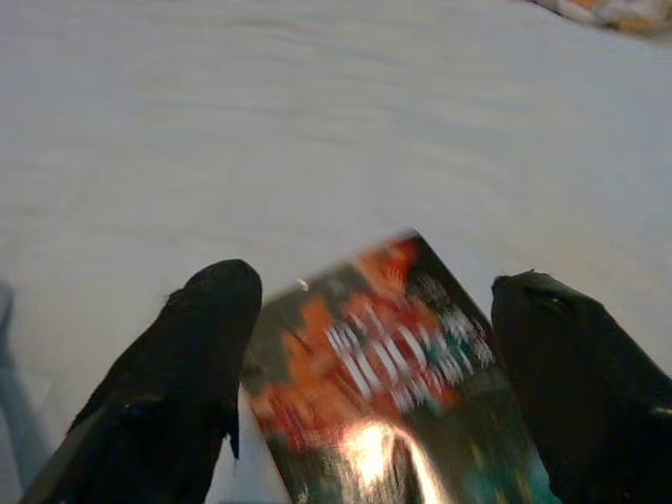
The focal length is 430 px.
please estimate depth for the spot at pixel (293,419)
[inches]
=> It's roughly 8.8 inches from the lens.
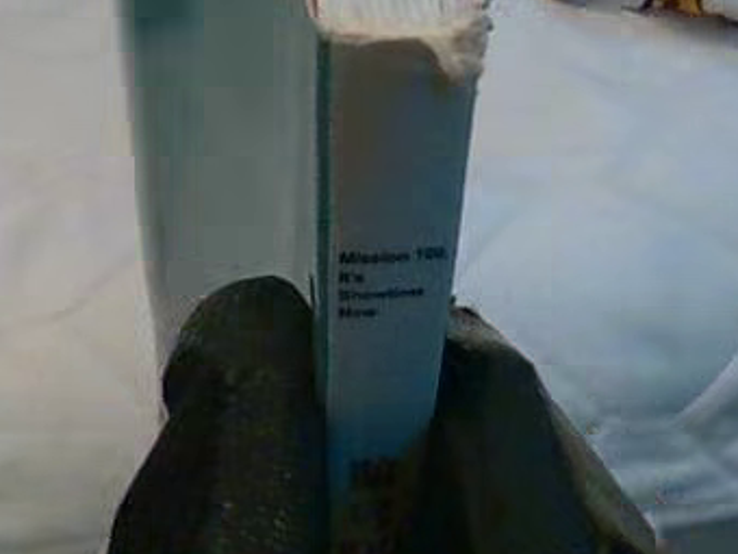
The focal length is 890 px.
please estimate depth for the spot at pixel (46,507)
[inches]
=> It's roughly 15.2 inches from the lens.
